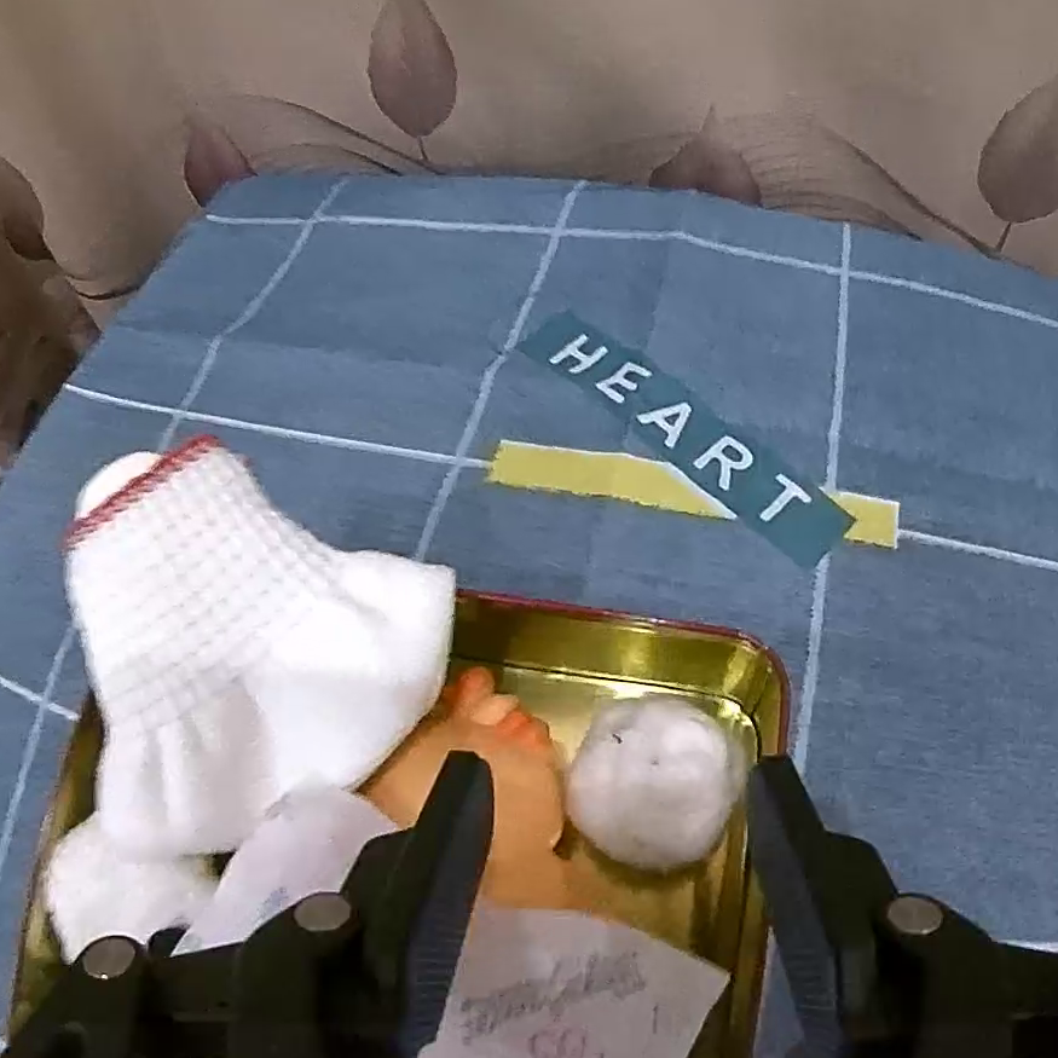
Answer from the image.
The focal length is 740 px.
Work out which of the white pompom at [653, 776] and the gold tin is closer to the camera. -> white pompom
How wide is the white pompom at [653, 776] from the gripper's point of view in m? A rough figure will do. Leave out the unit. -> 0.04
